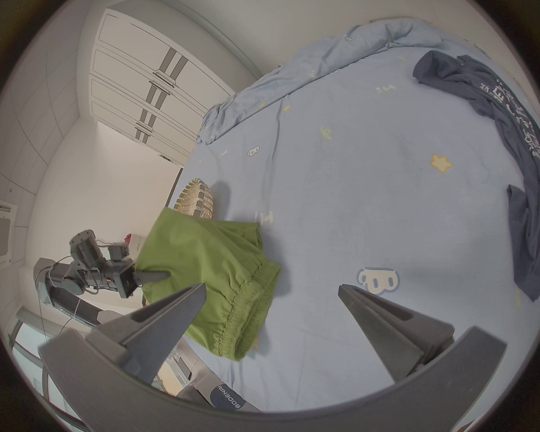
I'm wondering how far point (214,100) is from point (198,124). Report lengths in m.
about 0.379 meters
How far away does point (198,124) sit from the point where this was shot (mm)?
about 1273 millimeters
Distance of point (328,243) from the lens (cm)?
about 20.6 centimeters
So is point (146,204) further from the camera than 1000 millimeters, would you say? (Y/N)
Y
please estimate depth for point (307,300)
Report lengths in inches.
about 7.6 inches
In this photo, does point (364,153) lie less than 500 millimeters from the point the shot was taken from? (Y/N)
Y
